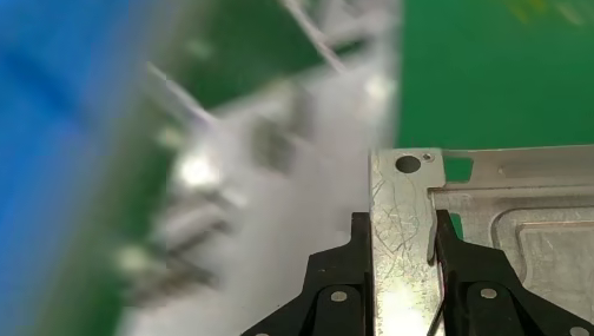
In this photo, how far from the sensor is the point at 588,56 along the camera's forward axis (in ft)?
1.43

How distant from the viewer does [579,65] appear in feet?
1.43

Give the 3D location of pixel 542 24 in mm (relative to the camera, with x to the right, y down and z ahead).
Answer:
(242, -142, 491)

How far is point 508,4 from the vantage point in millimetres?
536

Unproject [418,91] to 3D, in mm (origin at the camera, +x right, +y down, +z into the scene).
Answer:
(127, -79, 527)

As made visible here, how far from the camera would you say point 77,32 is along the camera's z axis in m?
0.26

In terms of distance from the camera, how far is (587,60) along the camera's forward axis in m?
0.43

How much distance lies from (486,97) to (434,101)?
0.05 meters

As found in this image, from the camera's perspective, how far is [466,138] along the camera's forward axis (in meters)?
0.46

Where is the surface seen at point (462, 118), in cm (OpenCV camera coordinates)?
(15.6, -4.7, 47.2)

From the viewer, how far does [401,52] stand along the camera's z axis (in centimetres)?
58.3

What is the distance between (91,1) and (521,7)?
424mm

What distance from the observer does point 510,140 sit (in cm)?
42.6

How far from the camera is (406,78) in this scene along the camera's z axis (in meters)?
0.55
